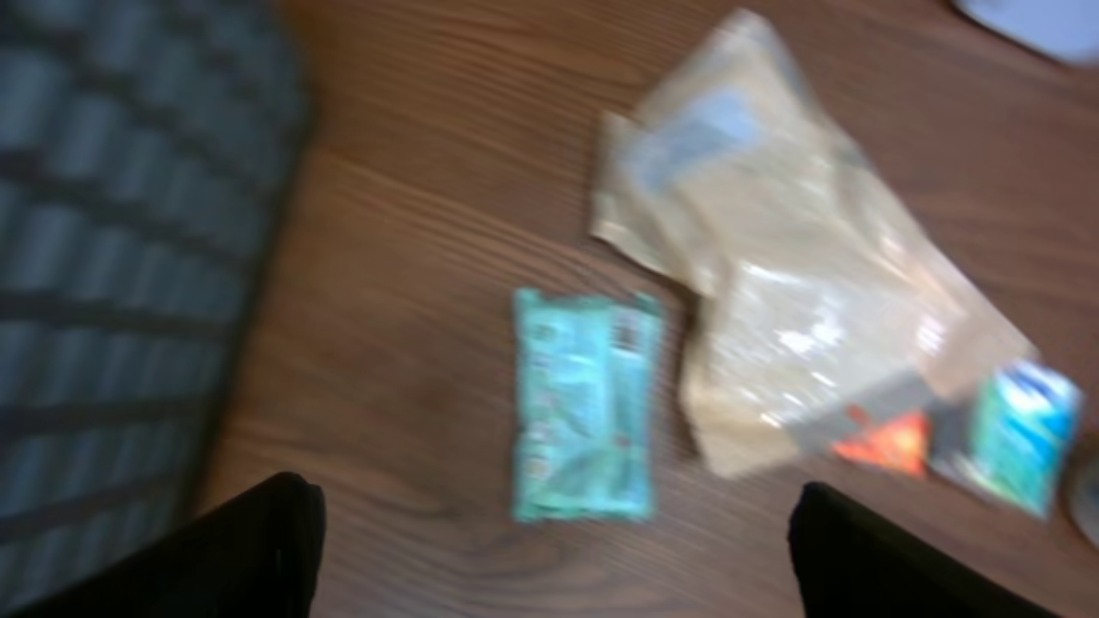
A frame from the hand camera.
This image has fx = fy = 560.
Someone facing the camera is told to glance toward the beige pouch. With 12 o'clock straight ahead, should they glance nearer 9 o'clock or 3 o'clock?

9 o'clock.

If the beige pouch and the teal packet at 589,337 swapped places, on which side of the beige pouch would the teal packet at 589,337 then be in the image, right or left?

Right.

